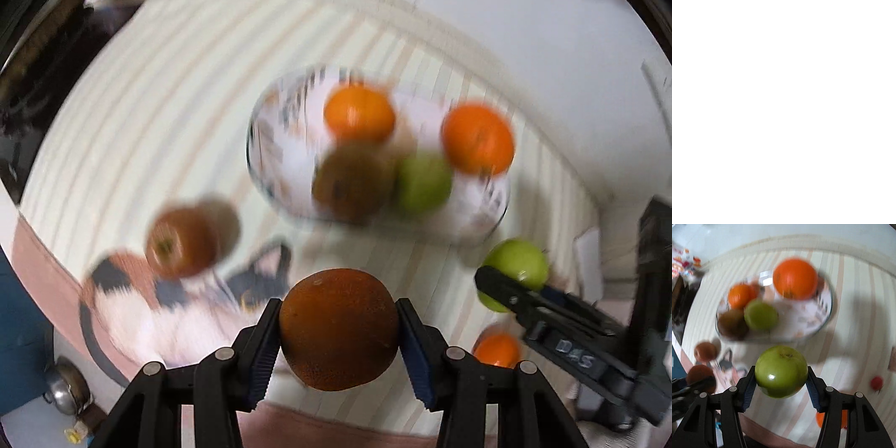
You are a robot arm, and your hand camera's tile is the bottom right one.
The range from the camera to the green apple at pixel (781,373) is 8.2 centimeters.
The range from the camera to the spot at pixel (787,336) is 17.6 centimeters.
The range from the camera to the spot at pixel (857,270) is 17.4 centimeters.
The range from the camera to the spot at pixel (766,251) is 27.2 centimeters.
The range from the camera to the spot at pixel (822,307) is 17.1 centimeters.
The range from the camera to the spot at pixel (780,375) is 8.1 centimeters.
